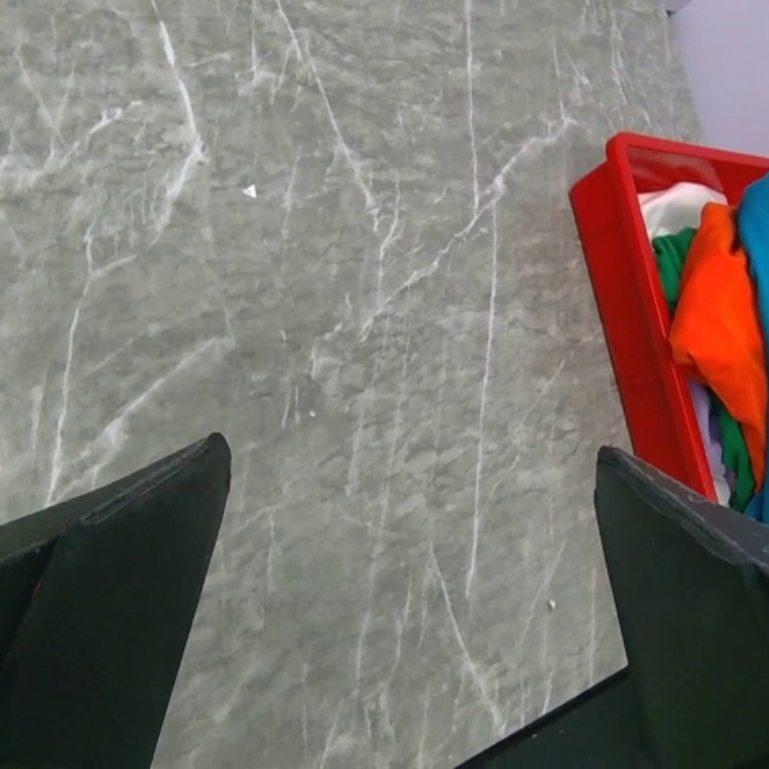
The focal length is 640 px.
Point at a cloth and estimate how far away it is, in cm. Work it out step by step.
Pixel: (715, 332)
Edge pixels: (674, 357), (762, 341)
Size in the image = sqrt((762 - 674)^2 + (357 - 341)^2) = 89 px
Real size: about 7.2 cm
Distance from the camera = focal length * real size / size in the image = 640 * 7.2 / 89 = 51.8 cm
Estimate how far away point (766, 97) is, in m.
0.759
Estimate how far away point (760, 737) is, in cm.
7.5
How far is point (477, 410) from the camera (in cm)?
50.6
